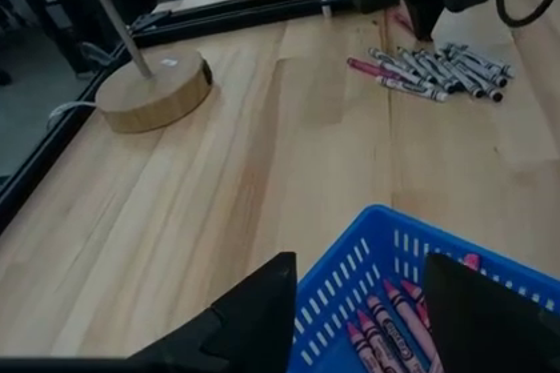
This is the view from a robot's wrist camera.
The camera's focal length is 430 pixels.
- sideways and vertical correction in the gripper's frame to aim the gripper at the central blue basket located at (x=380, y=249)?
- Go 2.2 centimeters to the right and 6.7 centimeters down.
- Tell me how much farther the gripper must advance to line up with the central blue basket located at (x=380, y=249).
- 14.9 centimeters from the fingertips.
